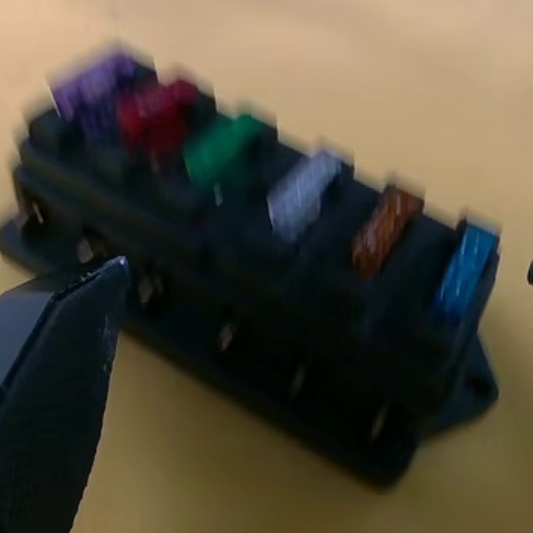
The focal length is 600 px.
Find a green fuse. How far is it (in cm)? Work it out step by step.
Pixel: (210, 154)
Edge pixels: (189, 175), (246, 115)
Span in pixels = √((246 - 189)² + (175 - 115)²) = 83 px
True span ≈ 1.7 cm
Depth = focal length · true span / span in pixels = 600 · 1.7 / 83 = 12.3 cm
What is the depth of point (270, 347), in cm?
11.2
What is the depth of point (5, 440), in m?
0.06
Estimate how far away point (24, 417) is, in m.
0.07
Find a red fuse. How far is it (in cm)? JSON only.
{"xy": [152, 124], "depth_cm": 11.9}
